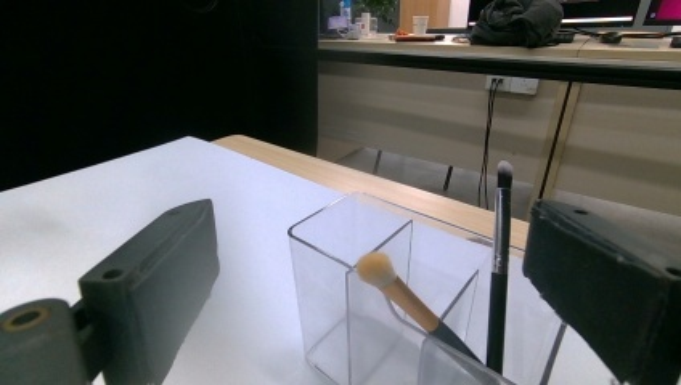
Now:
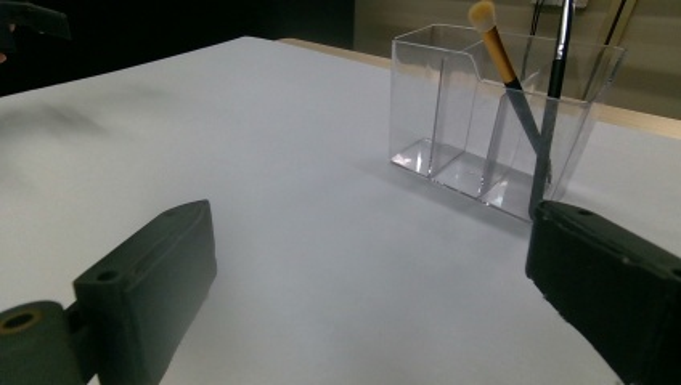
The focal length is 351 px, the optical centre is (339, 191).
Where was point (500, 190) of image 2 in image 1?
out of view
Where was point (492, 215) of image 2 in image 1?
out of view
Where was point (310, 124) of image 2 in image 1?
[221, 279]
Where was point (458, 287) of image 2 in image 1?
out of view
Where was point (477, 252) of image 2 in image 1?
out of view
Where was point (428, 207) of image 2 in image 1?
out of view
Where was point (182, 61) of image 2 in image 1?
[102, 170]
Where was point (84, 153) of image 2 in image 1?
out of view
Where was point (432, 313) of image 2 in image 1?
out of view
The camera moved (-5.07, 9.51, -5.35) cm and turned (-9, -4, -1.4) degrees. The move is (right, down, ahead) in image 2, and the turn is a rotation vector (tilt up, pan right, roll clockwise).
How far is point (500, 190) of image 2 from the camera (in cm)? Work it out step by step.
Match in image 1: out of view, so can't triangulate
Depth ≈ 23.1 cm
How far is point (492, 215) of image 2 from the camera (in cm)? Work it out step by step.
Match in image 1: out of view, so can't triangulate
Depth ≈ 23.7 cm
